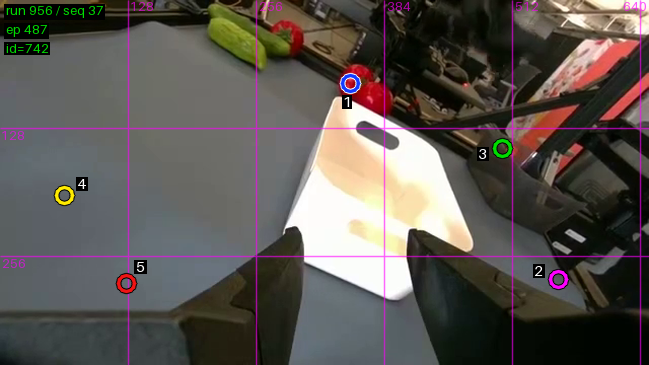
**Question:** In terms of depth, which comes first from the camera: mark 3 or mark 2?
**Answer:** Mark 2

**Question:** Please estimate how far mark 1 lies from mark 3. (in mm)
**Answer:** Approx. 298 millimetres

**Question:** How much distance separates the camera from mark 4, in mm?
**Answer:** Approx. 216 millimetres

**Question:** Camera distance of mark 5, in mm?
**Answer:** Approx. 190 millimetres

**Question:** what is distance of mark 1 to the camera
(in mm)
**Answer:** Approx. 613 millimetres

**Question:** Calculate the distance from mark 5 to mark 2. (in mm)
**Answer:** Approx. 515 millimetres

